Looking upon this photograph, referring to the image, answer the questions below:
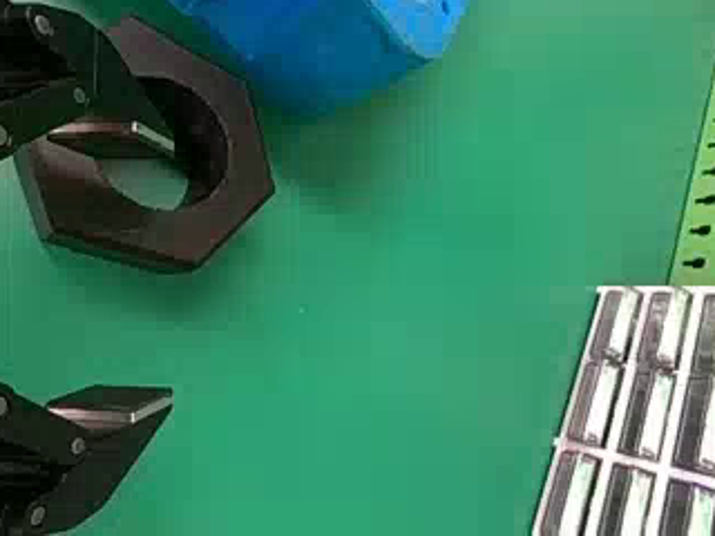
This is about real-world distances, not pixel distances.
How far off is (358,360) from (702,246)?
1.710 ft

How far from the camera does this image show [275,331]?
26.6 centimetres

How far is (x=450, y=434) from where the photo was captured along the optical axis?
1.137ft

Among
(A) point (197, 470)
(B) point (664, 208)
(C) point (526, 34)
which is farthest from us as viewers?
(B) point (664, 208)

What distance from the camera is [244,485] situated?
0.252 meters

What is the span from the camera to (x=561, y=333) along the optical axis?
1.445ft

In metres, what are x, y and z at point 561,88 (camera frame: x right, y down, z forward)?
(0.195, -0.172, 0.450)

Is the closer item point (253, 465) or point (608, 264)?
point (253, 465)

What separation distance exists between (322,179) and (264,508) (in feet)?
0.608

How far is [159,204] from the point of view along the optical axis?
23.0cm

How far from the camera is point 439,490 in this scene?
13.33 inches

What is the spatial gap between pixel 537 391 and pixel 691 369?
122 millimetres

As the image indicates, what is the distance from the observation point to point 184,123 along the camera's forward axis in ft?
0.701

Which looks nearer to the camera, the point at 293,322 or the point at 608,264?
the point at 293,322

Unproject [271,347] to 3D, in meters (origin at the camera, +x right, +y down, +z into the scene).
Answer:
(-0.046, 0.043, 0.264)

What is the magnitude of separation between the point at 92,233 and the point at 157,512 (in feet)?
0.448

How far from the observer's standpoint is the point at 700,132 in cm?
67.3

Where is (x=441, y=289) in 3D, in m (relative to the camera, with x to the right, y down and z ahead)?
(0.061, 0.015, 0.345)

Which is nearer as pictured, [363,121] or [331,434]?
[331,434]

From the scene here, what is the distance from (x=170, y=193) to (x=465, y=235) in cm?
21.4

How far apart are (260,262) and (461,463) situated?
0.712ft

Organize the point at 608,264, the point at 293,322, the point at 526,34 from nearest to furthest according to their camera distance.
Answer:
the point at 293,322 → the point at 526,34 → the point at 608,264

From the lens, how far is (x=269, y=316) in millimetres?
264
